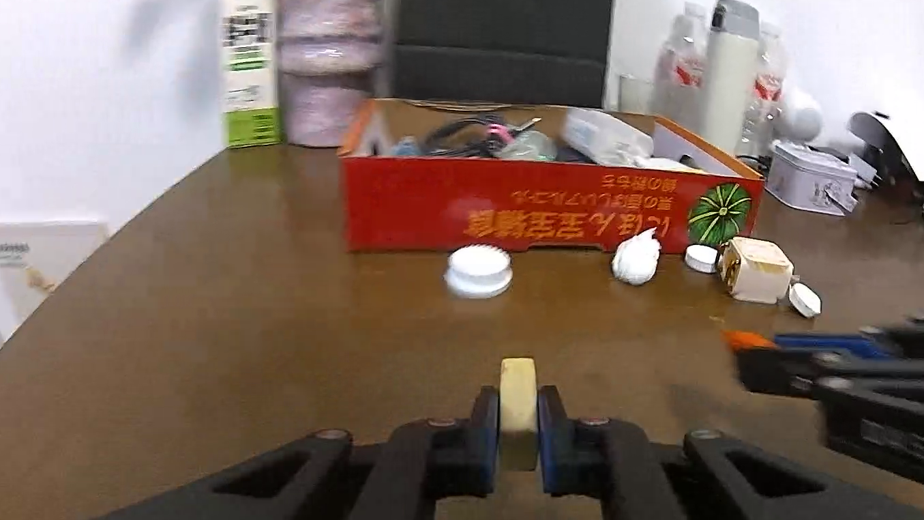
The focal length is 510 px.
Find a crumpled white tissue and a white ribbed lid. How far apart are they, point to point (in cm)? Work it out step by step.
Crumpled white tissue: at (635, 261), depth: about 34.2 cm
White ribbed lid: at (478, 272), depth: about 31.3 cm
Gap in the image plane: about 10.4 cm
Depth gap = 34.2 - 31.3 = 2.9 cm
Distance = sqrt(gap in the image plane^2 + depth gap^2) = sqrt(10.4^2 + 2.9^2) = 10.8 cm
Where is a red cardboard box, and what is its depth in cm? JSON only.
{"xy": [545, 216], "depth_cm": 35.9}
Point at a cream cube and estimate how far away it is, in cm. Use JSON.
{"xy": [759, 271], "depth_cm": 32.9}
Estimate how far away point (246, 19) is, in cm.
49.9
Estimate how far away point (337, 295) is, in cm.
30.2
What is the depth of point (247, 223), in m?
0.38
